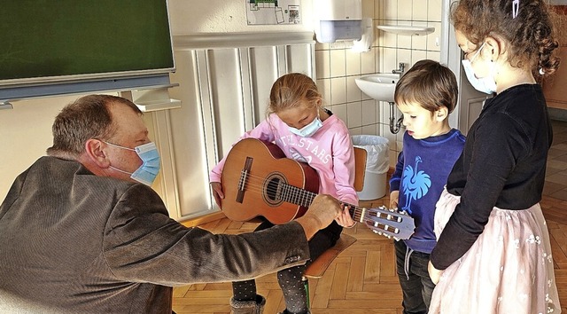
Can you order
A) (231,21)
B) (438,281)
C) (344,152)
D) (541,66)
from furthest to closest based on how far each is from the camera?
(231,21) → (344,152) → (438,281) → (541,66)

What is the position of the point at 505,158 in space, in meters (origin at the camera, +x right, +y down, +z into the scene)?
(0.47, 0.00, 1.02)

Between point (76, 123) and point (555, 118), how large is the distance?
6065mm

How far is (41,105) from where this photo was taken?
8.66ft

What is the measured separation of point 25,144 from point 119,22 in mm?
845

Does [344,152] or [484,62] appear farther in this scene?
[344,152]

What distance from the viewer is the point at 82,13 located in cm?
243

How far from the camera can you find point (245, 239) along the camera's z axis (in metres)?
1.02

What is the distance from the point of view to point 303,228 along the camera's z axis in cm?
115

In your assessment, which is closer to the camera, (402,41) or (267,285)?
(267,285)

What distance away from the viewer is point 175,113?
311 cm

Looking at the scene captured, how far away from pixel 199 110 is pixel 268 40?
2.24ft

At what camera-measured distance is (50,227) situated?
965 millimetres

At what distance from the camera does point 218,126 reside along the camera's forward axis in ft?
10.8

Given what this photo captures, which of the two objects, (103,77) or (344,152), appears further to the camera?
(103,77)

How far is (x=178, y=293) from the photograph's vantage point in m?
2.50

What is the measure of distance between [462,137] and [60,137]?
44.2 inches

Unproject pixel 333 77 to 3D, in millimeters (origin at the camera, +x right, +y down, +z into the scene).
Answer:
(390, -618, 3781)

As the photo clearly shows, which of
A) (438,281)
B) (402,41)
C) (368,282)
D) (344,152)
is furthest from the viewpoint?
(402,41)

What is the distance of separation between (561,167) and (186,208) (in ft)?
10.5

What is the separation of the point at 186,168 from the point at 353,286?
4.59ft

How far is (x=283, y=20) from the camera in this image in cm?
340

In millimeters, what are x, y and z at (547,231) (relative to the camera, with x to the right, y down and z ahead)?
(675, 190, 1243)
